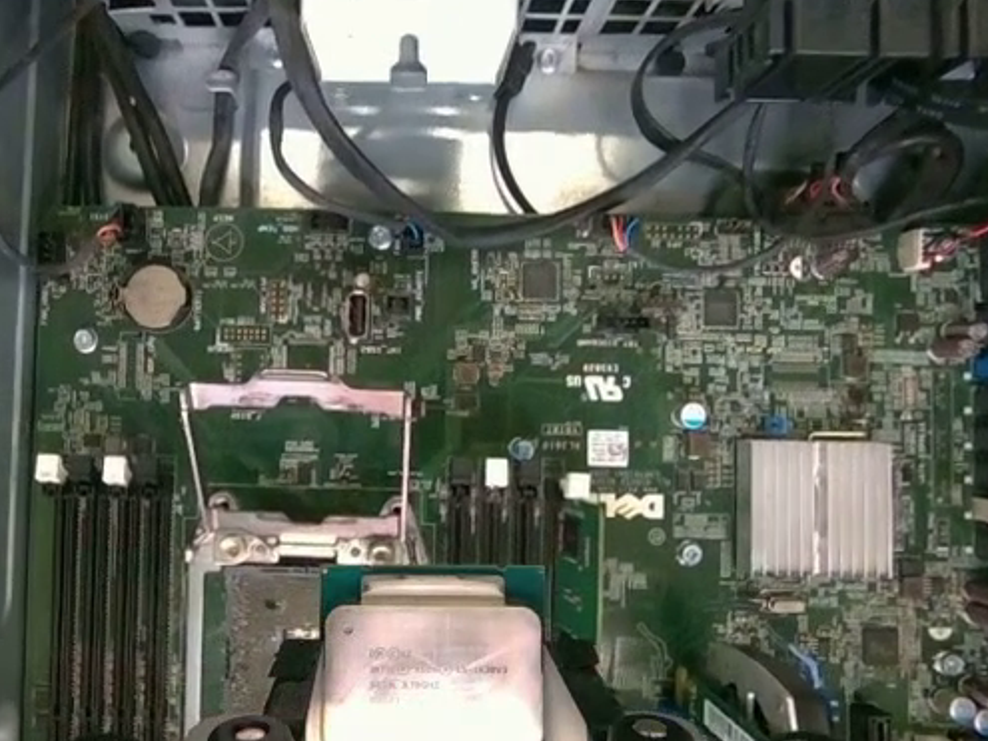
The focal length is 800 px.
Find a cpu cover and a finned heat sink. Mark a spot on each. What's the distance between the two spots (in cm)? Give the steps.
Cpu cover: at (298, 396), depth ≈ 25.3 cm
Finned heat sink: at (815, 508), depth ≈ 24.0 cm
Difference across the image ≈ 16.3 cm
Depth difference = 25.3 - 24.0 = 1.3 cm
Total distance = √(difference across the image² + depth difference²) = √(16.3² + 1.3²) = 16.4 cm
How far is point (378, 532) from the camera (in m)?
0.25
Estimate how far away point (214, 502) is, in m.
0.25
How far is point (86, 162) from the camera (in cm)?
27.1
